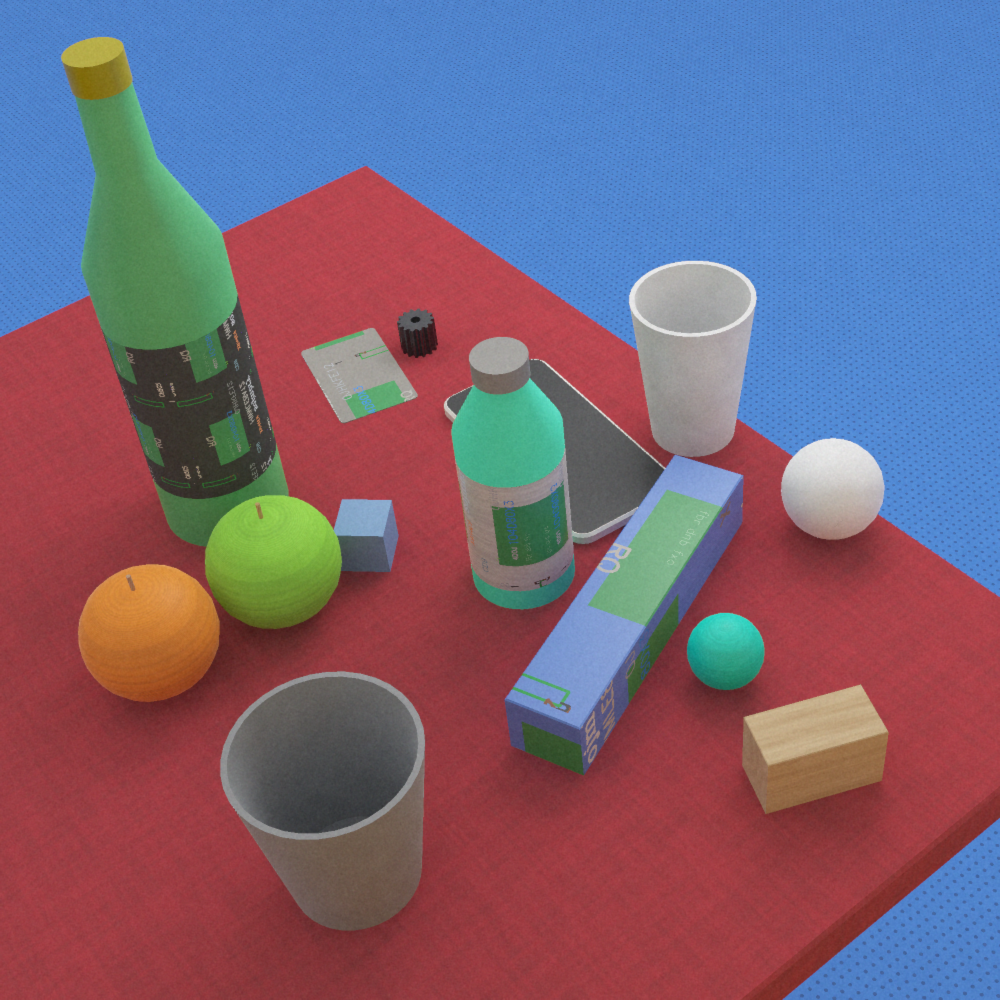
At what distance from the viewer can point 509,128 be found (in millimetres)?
2451

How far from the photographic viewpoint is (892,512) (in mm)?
1752

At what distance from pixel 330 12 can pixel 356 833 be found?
7.948 ft

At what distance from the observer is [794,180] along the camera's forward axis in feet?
7.436

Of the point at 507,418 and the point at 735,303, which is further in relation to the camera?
the point at 735,303

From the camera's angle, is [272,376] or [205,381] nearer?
[205,381]

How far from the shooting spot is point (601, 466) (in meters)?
0.914

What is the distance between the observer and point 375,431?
97.0 centimetres

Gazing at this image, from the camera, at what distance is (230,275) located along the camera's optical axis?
81.7 centimetres

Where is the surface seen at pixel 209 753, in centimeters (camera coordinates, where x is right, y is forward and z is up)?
(-15.2, 79.5, -13.3)

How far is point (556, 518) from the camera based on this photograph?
2.666 feet

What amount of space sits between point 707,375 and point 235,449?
10.76 inches

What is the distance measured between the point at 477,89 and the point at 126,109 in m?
1.888

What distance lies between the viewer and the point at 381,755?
2.367 ft

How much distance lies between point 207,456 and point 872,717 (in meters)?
0.390

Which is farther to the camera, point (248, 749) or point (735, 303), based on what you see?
point (735, 303)

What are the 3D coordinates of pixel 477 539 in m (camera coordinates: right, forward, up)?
(-0.012, 0.823, -0.021)
